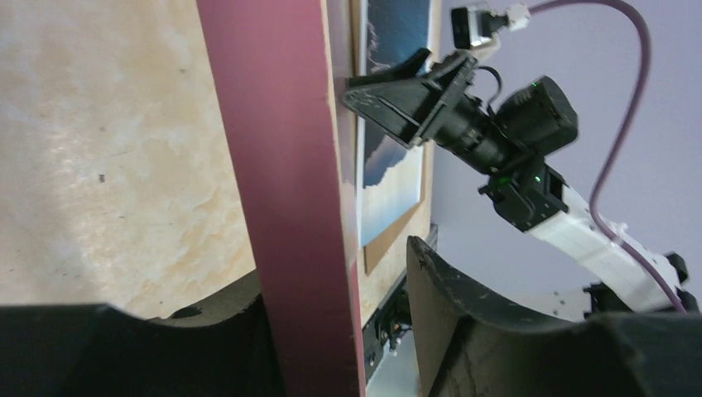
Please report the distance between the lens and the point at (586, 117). 29 in
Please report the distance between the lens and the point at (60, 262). 7 in
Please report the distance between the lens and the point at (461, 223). 37 in
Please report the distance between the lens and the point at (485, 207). 35 in
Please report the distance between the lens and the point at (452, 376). 3 in
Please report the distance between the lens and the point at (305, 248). 3 in
